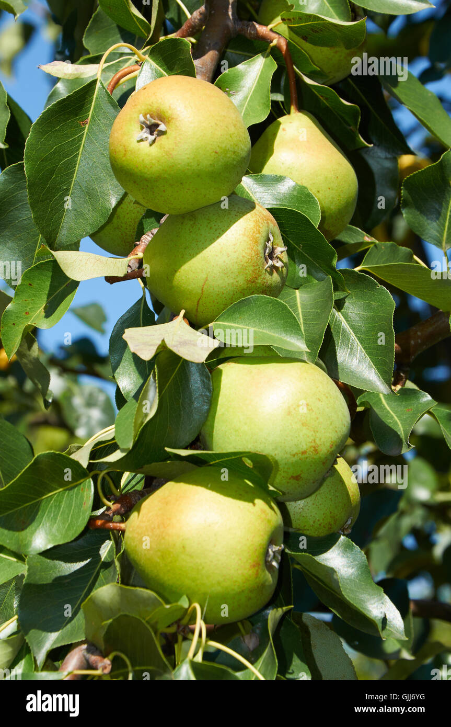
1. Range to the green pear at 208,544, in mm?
Roughly 432 mm from the viewpoint.
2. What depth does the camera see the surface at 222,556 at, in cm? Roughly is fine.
Estimated at 43 cm.
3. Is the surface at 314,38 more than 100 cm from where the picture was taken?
no
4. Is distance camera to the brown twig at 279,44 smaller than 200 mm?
no
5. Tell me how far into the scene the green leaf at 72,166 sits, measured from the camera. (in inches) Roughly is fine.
It's roughly 20 in from the lens.
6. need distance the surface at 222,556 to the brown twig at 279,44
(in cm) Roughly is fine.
It comes to 28 cm.
